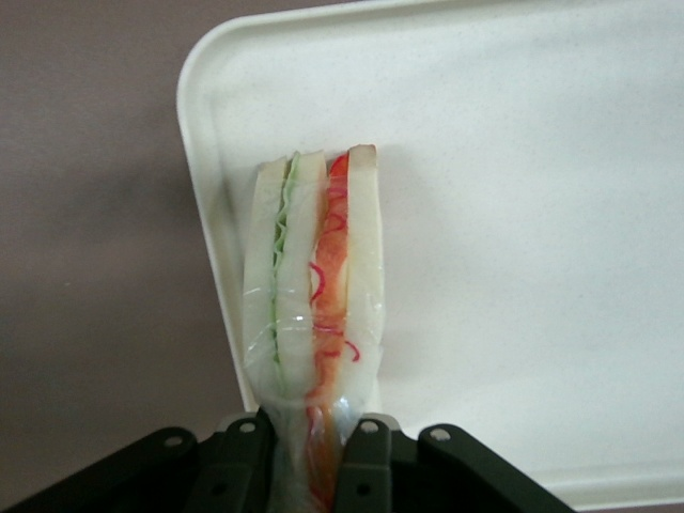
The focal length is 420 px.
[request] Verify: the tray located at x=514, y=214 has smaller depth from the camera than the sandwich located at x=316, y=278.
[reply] no
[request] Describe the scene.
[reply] A black gripper holds a sandwich in clear wrapping, with green and red layers of filling between pale bread. Behind it is a pale, empty-looking tray with rounded corners on a brownish-grey surface.
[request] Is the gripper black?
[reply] Yes, the gripper is black.
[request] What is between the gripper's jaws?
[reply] A wrapped sandwich is between the gripper's jaws.
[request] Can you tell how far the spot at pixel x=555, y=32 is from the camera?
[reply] 17.0 cm
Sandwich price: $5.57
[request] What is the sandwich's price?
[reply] $5.57
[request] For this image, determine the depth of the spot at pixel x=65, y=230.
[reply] 20.0 cm
